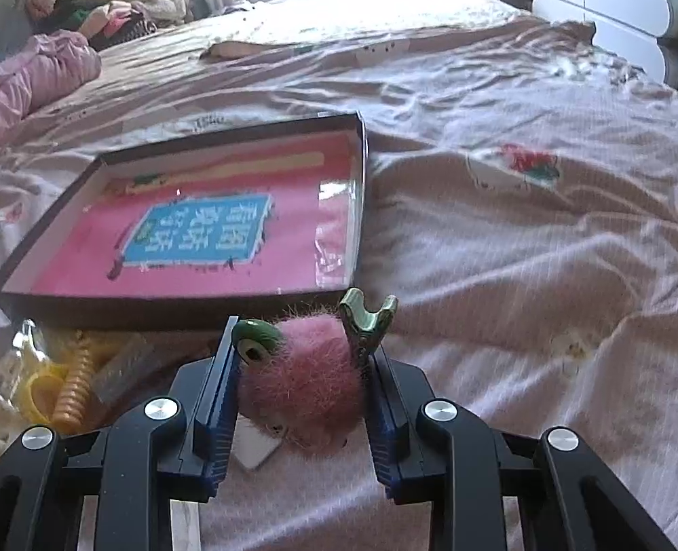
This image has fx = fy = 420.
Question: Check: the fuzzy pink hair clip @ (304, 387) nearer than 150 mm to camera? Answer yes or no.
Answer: yes

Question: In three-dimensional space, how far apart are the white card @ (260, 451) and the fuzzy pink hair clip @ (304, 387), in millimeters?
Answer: 107 mm

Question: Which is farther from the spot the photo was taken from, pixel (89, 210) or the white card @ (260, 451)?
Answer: pixel (89, 210)

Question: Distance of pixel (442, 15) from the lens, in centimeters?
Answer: 84.2 cm

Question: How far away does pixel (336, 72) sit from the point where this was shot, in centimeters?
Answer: 57.9 cm

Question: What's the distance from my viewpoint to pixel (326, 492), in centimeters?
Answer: 16.6 cm

